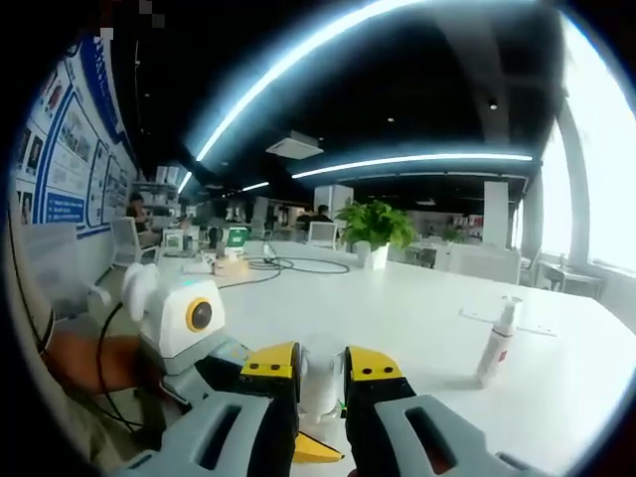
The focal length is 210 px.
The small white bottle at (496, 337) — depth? 0.17 m
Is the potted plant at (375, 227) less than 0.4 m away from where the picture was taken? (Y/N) N
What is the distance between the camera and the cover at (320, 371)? 0.10 m
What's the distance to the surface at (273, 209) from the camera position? 5.18 m
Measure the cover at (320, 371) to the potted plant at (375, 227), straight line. 0.80 m
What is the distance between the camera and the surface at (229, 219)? 5.07 m
